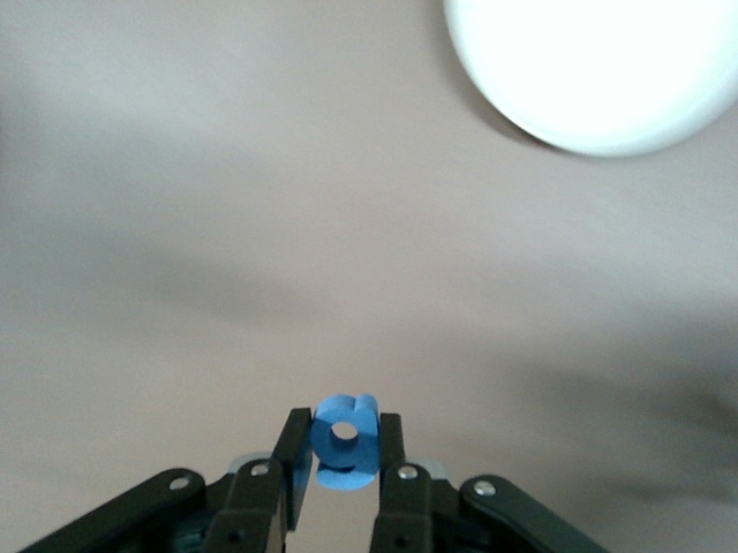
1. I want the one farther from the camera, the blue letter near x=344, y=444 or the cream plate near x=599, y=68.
cream plate
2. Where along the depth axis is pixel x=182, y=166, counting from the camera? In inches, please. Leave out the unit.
12.7
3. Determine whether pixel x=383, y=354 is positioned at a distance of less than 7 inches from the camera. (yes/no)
no
